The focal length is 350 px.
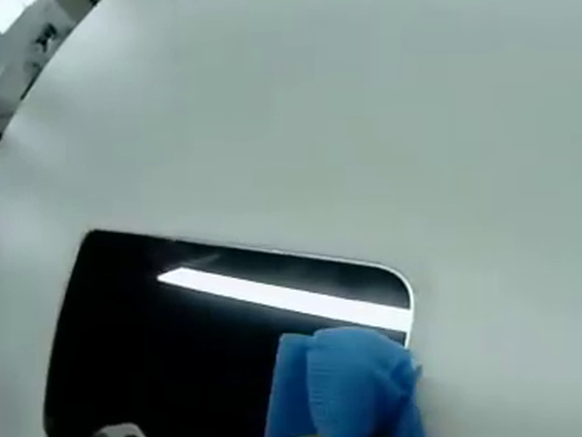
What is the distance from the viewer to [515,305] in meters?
0.12

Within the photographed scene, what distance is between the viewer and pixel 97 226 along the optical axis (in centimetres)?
23.5

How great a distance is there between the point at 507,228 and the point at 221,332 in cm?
13.8

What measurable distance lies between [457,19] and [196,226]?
22.1 centimetres

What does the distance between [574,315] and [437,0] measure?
0.24 metres

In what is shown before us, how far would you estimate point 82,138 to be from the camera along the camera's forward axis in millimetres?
313

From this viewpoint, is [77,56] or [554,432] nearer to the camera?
[554,432]

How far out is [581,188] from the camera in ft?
0.41

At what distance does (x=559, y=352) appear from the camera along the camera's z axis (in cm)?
10.3

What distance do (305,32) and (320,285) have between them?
0.643ft

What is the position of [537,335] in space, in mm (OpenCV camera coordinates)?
(98, 43, 109)

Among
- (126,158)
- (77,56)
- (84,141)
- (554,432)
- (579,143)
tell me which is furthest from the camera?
(77,56)

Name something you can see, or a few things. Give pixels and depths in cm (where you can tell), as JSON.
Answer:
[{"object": "dark rectangular mirror", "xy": [184, 359]}, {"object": "folded blue cloth", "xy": [343, 392], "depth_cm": 9.9}]

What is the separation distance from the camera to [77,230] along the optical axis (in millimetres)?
247

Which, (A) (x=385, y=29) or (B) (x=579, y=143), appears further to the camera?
(A) (x=385, y=29)

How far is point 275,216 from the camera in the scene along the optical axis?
17.7 centimetres

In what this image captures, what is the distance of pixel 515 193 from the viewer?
137mm

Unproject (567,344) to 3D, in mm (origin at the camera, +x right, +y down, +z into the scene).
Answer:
(111, 46, 102)
